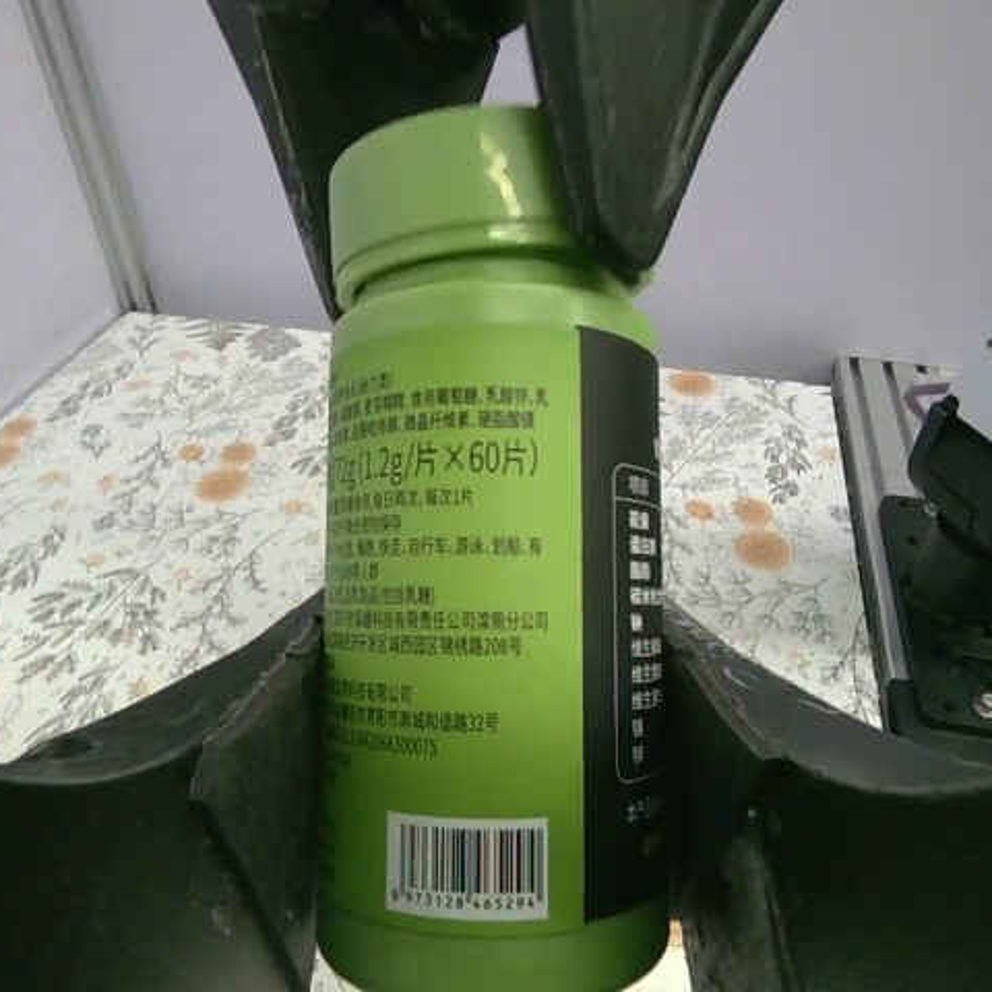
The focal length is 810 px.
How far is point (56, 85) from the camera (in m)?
0.733
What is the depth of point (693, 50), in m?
0.108
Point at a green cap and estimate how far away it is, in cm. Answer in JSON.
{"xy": [455, 180], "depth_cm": 9.9}
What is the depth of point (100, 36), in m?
0.719
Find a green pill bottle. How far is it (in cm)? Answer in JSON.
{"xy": [492, 817], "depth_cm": 9.4}
